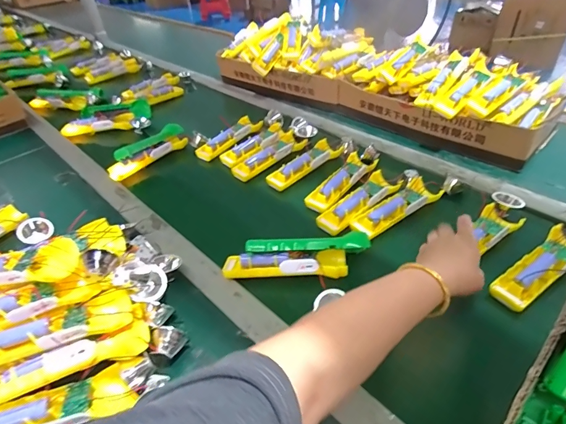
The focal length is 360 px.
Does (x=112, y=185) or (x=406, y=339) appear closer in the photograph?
(x=406, y=339)

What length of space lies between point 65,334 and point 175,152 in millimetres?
461

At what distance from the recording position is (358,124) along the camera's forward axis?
0.81 m

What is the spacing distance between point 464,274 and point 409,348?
0.455ft

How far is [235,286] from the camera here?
0.48 m

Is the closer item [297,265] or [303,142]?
[297,265]

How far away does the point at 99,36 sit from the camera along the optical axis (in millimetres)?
1457

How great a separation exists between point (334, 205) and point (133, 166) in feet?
1.33

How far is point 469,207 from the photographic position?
0.60 m

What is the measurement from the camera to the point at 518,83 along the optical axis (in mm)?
653

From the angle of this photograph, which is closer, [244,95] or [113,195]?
[113,195]

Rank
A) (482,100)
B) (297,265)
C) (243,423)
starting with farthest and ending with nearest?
(482,100) → (297,265) → (243,423)

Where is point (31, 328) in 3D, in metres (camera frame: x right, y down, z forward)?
(-0.266, 0.123, 0.384)

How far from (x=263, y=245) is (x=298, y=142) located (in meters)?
0.32

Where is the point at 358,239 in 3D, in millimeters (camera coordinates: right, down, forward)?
(102, 37, 485)

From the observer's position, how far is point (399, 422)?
0.34 meters

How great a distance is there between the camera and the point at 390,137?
78.2 centimetres

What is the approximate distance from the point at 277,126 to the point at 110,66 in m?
0.70

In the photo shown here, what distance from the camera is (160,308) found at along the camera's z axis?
43.1cm

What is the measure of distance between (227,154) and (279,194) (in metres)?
0.15

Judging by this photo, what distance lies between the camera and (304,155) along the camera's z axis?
68.1 centimetres

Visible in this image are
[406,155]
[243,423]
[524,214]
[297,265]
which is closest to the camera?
[243,423]

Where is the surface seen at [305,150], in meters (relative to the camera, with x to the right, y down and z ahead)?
(0.044, -0.120, 0.702)
